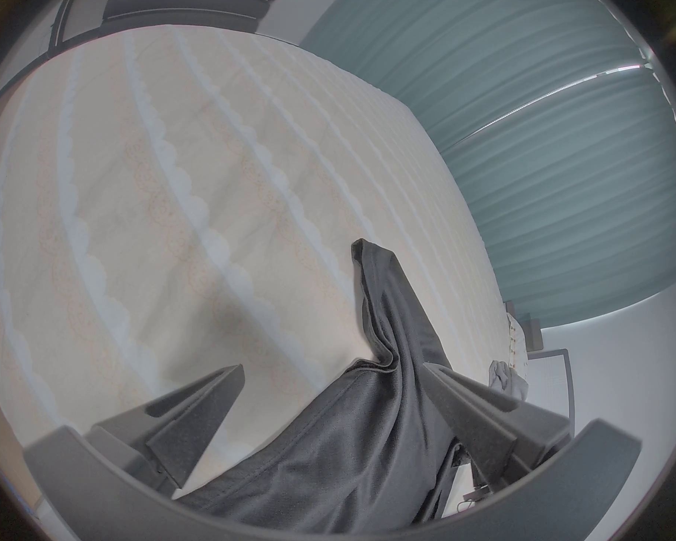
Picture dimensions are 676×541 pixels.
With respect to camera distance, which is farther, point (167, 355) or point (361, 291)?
point (361, 291)

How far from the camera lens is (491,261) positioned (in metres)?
1.294

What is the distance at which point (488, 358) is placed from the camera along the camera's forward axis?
470 mm

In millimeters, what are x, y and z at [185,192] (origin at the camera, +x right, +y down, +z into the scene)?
(-103, -54, 104)

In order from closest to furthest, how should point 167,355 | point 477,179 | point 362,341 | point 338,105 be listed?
point 167,355
point 362,341
point 338,105
point 477,179

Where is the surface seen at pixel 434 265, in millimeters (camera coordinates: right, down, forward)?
(172, -10, 321)

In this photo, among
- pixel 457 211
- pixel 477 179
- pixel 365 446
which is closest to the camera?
pixel 365 446

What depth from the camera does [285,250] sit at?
0.473 feet

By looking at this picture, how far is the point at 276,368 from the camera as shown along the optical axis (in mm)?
115

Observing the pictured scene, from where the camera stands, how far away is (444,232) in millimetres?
420

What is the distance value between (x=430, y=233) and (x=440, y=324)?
0.174 metres

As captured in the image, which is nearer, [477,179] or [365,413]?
[365,413]

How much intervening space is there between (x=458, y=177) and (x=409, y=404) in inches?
59.59

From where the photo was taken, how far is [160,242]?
0.089 meters

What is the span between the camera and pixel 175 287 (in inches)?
3.54

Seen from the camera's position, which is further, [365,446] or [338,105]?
[338,105]

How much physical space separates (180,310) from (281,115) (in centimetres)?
22.5

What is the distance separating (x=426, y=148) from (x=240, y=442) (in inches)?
37.29

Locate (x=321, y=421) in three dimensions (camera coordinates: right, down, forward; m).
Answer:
(-0.011, 0.108, 0.114)

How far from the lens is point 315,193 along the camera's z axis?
181 millimetres

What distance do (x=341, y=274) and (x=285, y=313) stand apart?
0.065 metres

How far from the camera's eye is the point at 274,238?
0.141 metres

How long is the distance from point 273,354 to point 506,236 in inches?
65.99
